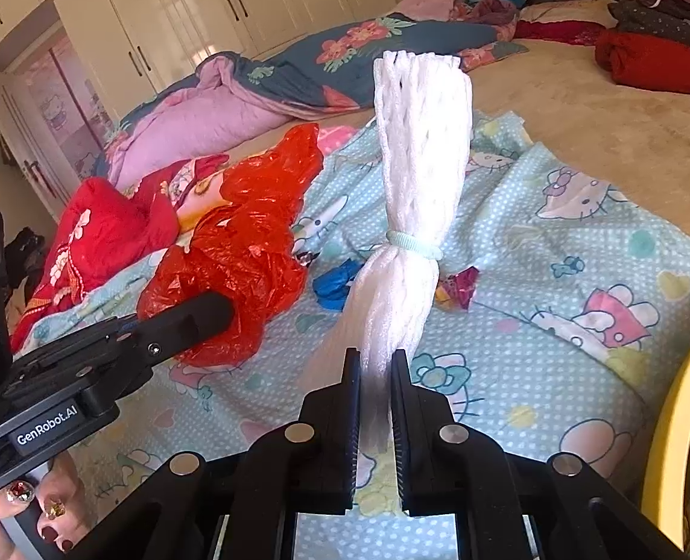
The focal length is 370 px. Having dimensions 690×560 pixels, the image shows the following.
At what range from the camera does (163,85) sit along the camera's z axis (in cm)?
219.7

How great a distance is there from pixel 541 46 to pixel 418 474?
3.934 feet

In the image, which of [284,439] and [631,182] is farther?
[631,182]

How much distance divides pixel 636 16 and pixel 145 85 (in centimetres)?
281.3

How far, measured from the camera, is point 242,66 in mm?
1115

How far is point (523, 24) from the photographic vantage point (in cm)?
96.9

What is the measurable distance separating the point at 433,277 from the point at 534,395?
0.128m

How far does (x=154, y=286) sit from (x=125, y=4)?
9.636 ft

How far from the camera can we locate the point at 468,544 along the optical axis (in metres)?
0.050

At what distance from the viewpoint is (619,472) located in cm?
15.3

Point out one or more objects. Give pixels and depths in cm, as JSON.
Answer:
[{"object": "shiny wrapper", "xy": [456, 287], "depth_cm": 24.3}, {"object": "yellow-rimmed black bin", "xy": [679, 405], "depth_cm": 11.7}]

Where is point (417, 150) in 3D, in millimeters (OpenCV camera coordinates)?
(22, -41, 110)

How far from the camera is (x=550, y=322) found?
0.212 meters

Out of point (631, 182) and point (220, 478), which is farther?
point (631, 182)

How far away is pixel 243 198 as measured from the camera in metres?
0.182

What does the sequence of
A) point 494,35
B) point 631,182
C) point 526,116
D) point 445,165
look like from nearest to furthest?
point 445,165
point 631,182
point 526,116
point 494,35

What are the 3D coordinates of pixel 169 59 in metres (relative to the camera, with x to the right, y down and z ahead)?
(-1.306, -1.560, 2.106)

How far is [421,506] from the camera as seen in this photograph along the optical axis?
66 mm
